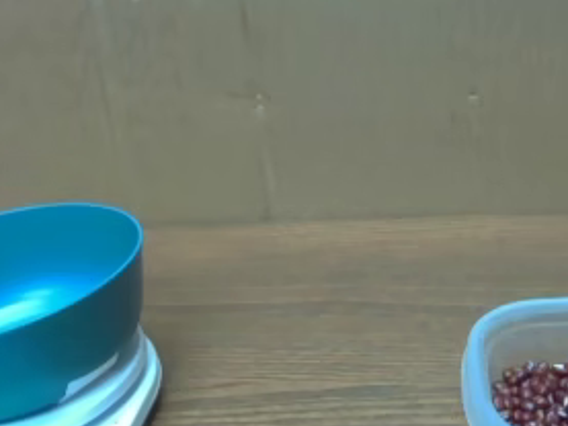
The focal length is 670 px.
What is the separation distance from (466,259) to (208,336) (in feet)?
0.71

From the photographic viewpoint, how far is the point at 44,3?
620mm

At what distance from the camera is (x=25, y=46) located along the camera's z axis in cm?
64.0

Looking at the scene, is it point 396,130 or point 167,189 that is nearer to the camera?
point 396,130

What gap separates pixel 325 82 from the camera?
594 mm

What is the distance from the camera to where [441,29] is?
21.88 inches

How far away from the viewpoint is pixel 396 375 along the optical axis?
1.324 feet

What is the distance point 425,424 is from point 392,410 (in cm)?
2.2

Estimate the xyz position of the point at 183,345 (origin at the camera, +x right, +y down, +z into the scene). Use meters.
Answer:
(-0.070, 0.093, 0.467)

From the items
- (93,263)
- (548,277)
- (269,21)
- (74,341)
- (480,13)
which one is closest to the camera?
(74,341)

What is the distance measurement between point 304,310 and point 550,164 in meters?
0.26

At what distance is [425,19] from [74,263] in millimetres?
340

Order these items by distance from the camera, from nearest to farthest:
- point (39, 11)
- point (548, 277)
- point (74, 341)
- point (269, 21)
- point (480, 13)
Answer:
point (74, 341) < point (548, 277) < point (480, 13) < point (269, 21) < point (39, 11)

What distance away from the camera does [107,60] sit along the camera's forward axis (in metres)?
0.63

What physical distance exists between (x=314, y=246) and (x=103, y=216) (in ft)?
0.70

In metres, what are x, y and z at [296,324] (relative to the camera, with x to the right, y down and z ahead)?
(0.009, 0.080, 0.474)

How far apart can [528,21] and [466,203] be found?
16.5 centimetres

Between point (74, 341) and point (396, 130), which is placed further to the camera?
point (396, 130)

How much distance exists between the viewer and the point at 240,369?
432 millimetres

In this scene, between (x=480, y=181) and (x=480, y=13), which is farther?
(x=480, y=181)

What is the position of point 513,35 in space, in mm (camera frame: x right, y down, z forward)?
(189, -145, 545)

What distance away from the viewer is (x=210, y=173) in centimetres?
64.9

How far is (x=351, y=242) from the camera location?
58.5 cm
